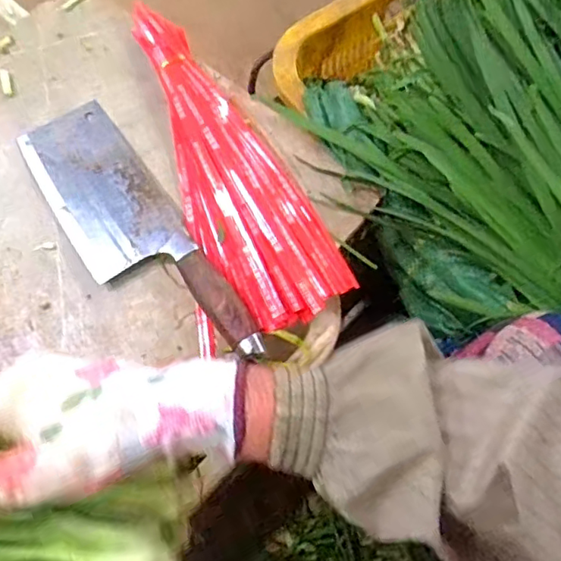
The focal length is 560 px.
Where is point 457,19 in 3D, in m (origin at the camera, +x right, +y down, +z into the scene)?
(0.148, -0.219, 0.462)

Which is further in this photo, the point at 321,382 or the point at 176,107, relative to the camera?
the point at 176,107

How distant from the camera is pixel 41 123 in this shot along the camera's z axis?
0.542 meters

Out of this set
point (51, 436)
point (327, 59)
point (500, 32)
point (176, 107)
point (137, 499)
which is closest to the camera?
point (51, 436)

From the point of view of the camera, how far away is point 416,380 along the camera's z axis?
25.6 cm

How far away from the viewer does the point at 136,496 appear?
0.293 metres

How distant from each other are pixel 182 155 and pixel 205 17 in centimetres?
73.5

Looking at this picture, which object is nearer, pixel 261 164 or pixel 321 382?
pixel 321 382

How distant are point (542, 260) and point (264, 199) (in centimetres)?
22.9

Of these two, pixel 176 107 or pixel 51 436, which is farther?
pixel 176 107

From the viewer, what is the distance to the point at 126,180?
0.506 metres

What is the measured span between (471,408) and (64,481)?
191 millimetres

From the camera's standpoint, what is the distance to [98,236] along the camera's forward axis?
48.4 cm

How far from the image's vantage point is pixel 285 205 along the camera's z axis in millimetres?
480

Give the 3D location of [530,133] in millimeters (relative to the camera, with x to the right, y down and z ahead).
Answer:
(192, -114, 425)

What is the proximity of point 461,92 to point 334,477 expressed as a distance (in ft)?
1.107

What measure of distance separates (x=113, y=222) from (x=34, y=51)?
0.230 meters

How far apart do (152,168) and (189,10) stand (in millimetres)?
747

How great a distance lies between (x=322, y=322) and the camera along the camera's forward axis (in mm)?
466

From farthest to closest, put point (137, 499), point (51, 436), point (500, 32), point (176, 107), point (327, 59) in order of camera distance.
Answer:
point (327, 59) → point (176, 107) → point (500, 32) → point (137, 499) → point (51, 436)

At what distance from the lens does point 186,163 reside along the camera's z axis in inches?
19.94

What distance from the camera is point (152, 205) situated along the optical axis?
49.2cm

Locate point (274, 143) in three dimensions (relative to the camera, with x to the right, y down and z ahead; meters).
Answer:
(-0.006, -0.128, 0.521)
